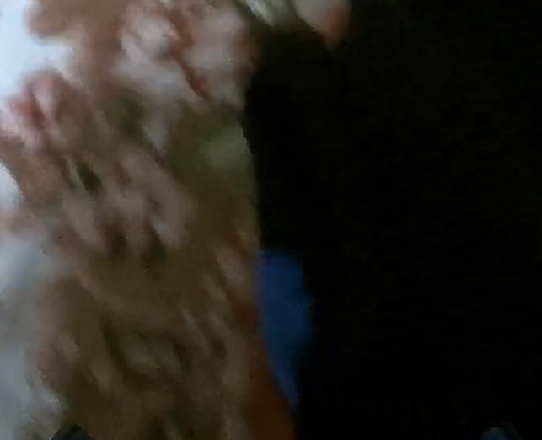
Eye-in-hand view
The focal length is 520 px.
Looking at the surface at column 203, row 62 and the surface at column 158, row 383, what sits nearer the lens is the surface at column 158, row 383.
Depth-wise, of the surface at column 243, row 110 and the surface at column 249, row 330, the nearer is the surface at column 249, row 330.
The distance from the camera to the surface at column 40, row 360 is 17.7 cm.
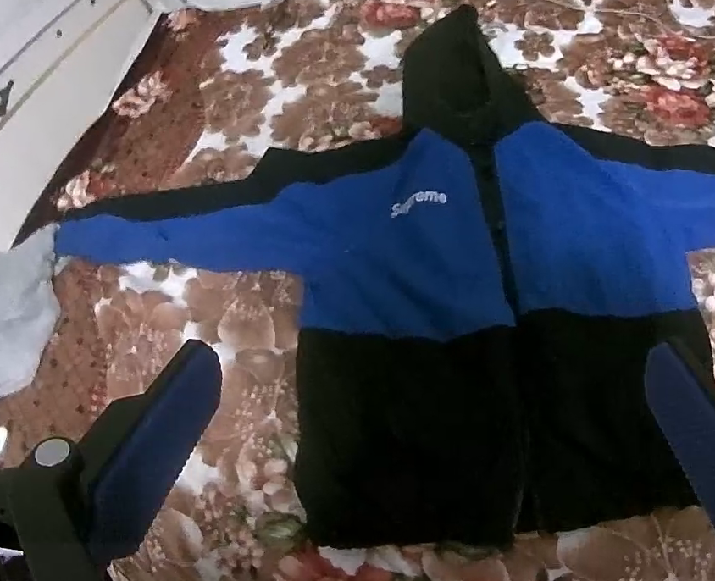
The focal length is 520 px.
Looking at the surface at column 152, row 186 and the surface at column 677, row 555, what sits nearer the lens is the surface at column 677, row 555.
Depth-wise, of the surface at column 424, row 41 and the surface at column 424, row 443, the nearer is the surface at column 424, row 443.
The distance from the camera to the surface at column 582, row 370 is 55.0 cm.
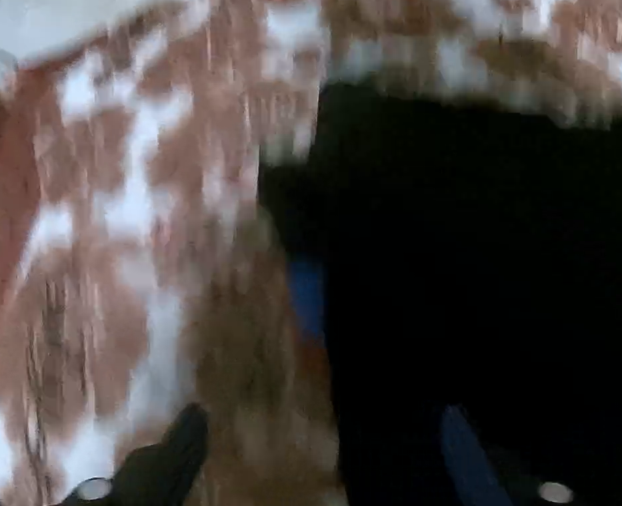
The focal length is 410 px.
Looking at the surface at column 260, row 110 and the surface at column 331, row 480, what sits nearer the lens is the surface at column 331, row 480.
Depth-wise, of the surface at column 389, row 21 and the surface at column 293, row 431, the nearer is the surface at column 293, row 431.
The distance from the camera to the surface at column 299, row 440 is 21.5 cm.
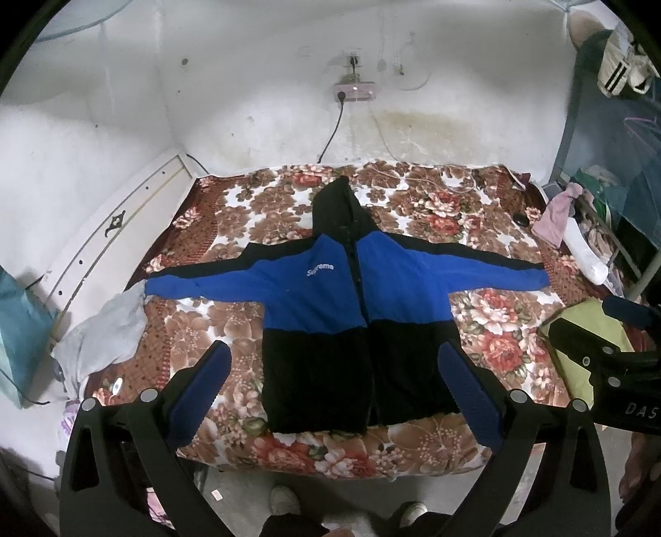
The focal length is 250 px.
Looking at the surface at column 241, row 351 and the surface at column 206, row 247, what sits nearer the lens is the surface at column 241, row 351.
Depth-wise, of the surface at column 522, row 371 and the surface at column 306, row 215, the nearer is the surface at column 522, row 371.
The distance from the camera to the surface at column 491, row 261 is 79.7 cm.
